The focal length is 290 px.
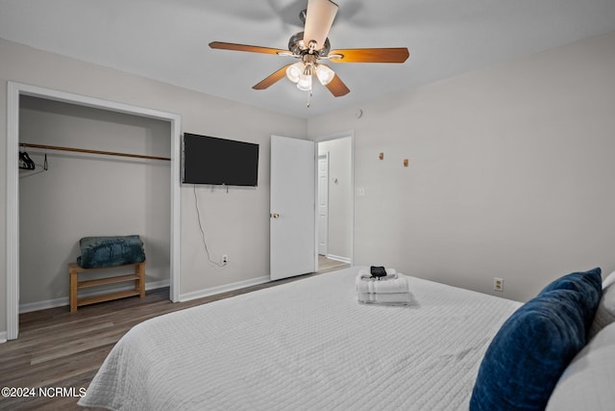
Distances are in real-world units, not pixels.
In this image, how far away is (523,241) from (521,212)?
0.83 feet

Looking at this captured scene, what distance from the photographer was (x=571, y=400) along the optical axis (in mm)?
584

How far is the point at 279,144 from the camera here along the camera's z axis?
4.05 m

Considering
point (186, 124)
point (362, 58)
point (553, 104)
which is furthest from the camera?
point (186, 124)

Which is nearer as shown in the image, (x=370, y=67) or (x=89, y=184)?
(x=370, y=67)

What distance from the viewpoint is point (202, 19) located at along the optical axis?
2.04 metres

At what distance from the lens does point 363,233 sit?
377cm

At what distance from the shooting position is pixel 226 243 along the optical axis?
12.2ft

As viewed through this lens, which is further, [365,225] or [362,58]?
[365,225]

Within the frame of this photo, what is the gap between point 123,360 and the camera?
130cm

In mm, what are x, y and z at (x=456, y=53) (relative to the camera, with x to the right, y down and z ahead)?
(1282, -1303, 2475)

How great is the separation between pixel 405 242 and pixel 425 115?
1.42 m

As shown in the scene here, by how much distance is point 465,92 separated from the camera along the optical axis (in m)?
2.85

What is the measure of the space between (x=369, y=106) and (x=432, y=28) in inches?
62.5

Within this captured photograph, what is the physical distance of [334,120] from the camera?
4.15 metres

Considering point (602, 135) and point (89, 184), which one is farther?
point (89, 184)

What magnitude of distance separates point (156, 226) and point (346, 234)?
319cm

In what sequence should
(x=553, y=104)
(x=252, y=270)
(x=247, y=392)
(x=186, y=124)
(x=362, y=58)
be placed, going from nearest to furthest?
(x=247, y=392)
(x=362, y=58)
(x=553, y=104)
(x=186, y=124)
(x=252, y=270)

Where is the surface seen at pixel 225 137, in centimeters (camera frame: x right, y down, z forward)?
(-105, -87, 367)

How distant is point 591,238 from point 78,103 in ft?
14.9

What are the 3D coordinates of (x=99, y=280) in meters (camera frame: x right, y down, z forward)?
(-2.34, 0.84, 3.24)

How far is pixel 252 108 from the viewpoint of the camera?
3908mm

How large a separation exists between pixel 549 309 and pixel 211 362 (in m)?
1.12
